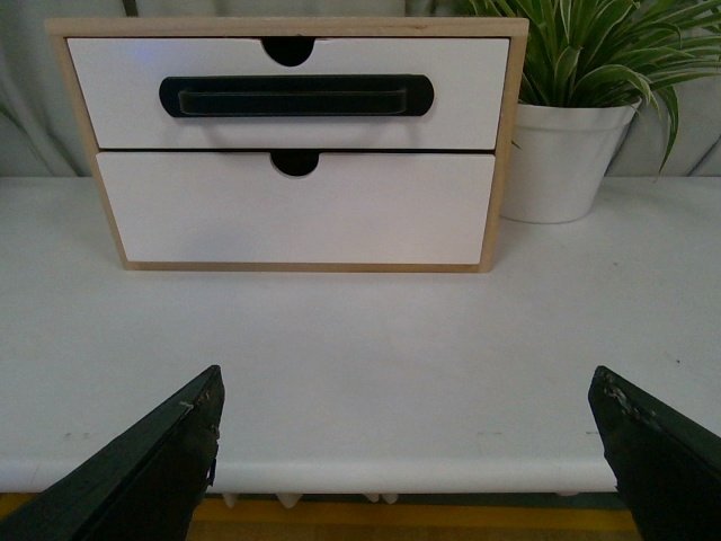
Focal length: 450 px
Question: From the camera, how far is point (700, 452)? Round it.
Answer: 7 centimetres

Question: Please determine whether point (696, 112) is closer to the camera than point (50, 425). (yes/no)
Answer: no

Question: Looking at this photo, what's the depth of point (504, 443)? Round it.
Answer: 26 centimetres

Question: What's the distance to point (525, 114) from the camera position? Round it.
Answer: 45 centimetres

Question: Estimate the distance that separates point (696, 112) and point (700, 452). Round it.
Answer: 71 centimetres

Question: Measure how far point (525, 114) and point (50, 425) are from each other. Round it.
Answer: 47 centimetres

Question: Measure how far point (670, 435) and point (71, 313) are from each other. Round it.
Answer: 42 centimetres

